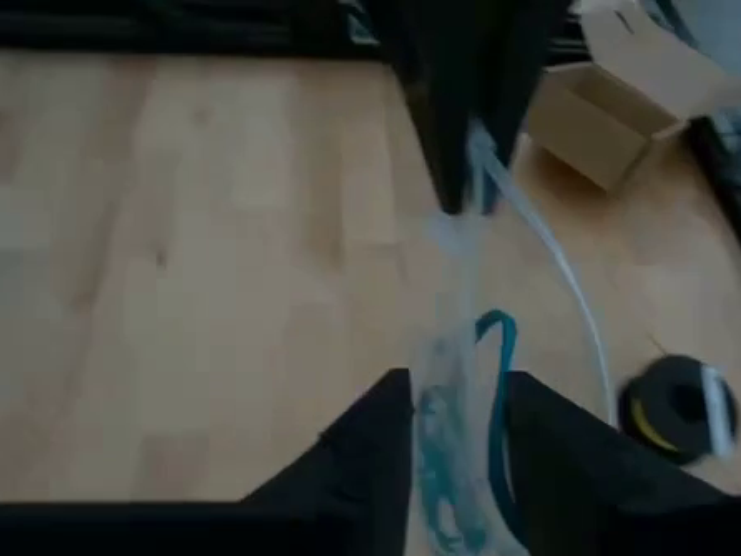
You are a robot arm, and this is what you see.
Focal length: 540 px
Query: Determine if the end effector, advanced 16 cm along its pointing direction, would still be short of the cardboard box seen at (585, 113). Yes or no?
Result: Yes
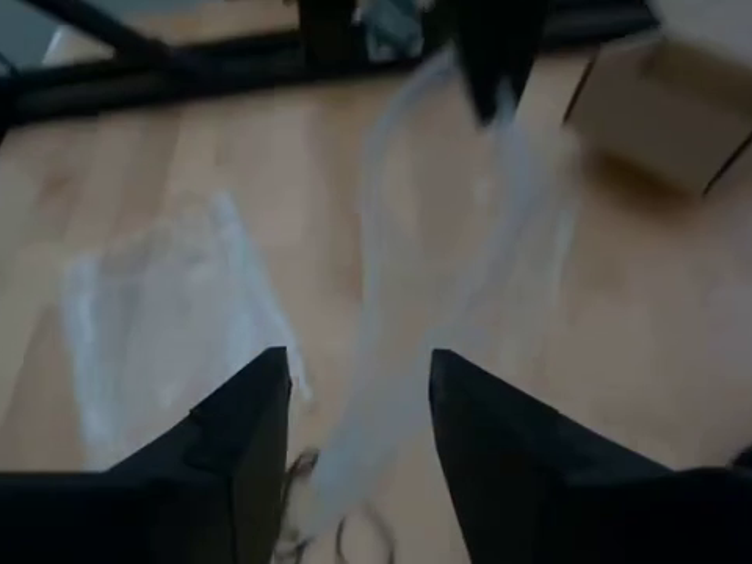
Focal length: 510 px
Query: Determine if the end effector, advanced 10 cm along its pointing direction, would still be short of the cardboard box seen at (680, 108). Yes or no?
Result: Yes
